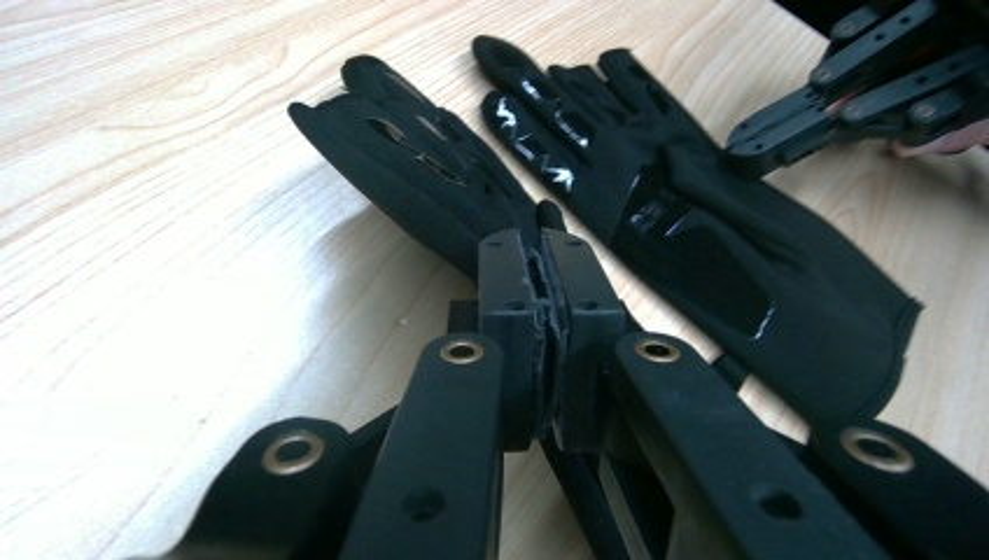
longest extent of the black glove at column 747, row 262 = 9 inches.
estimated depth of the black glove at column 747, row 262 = 8 inches.
